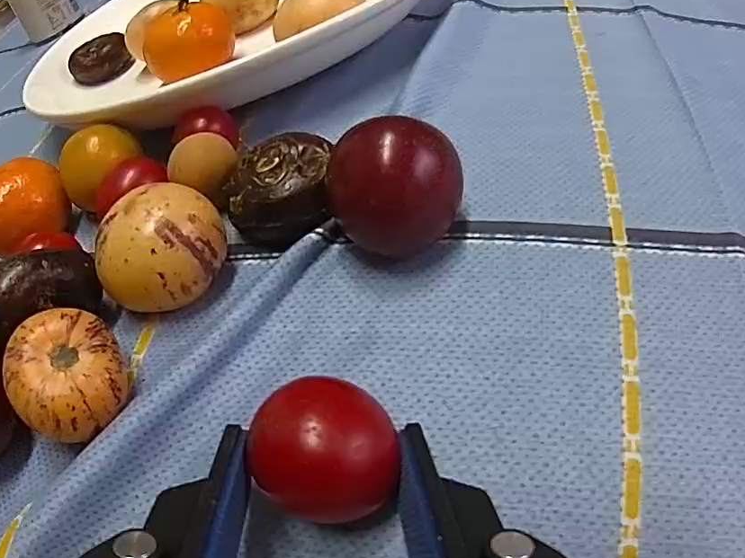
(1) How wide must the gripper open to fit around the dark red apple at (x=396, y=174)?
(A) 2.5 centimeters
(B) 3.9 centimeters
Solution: B
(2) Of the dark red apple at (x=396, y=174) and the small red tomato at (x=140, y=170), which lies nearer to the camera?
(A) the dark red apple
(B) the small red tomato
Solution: A
